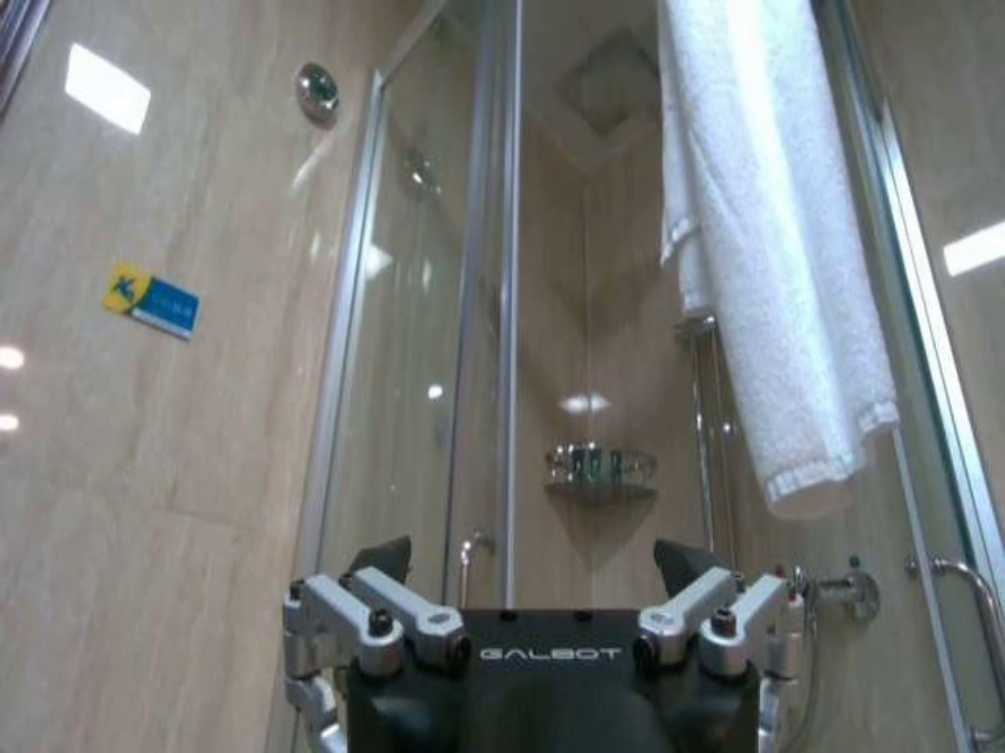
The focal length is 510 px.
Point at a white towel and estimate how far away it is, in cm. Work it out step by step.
Pixel: (770, 236)
Edges: (679, 262), (856, 224)
Apparent span = sqrt((856 - 679)^2 + (262 - 224)^2) = 181 px
Actual span ≈ 19.6 cm
Distance = focal length * actual span / apparent span = 510 * 19.6 / 181 = 55.2 cm
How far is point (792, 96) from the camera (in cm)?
55.5
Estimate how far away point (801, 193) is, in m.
0.523
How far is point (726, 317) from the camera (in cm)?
52.3
